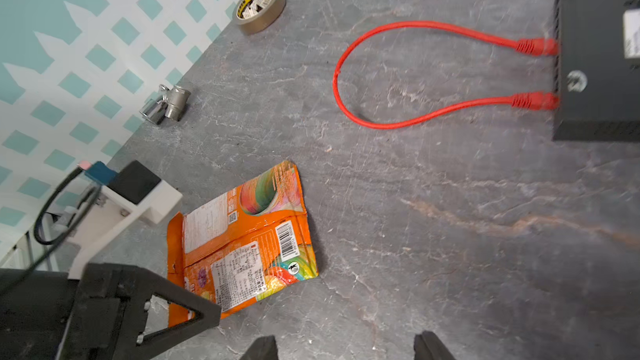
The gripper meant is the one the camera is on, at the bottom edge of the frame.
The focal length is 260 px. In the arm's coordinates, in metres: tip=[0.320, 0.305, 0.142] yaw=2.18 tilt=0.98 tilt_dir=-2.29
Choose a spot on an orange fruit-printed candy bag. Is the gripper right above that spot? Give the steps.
Orange fruit-printed candy bag: pixel (251, 240)
Where the gripper would land: (400, 353)
Error right in the picture: about -0.145 m
Error up in the picture: about 0.098 m
Picture right, in the arm's axes = (cos(yaw), sin(yaw)) = (cos(2.18), sin(2.18)) = (-0.572, 0.820)
Picture up, in the arm's axes = (-sin(yaw), cos(yaw)) = (-0.820, -0.572)
Move = error right * picture right + error up * picture up = -0.145 * (-0.572, 0.820) + 0.098 * (-0.820, -0.572) = (0.003, -0.175) m
New position = tip + move = (0.320, 0.305) + (0.003, -0.175) = (0.323, 0.130) m
Length of the move = sqrt(0.003^2 + (-0.175)^2) = 0.175 m
Lined up (within 0.02 m)? 0.175 >= 0.02, so no
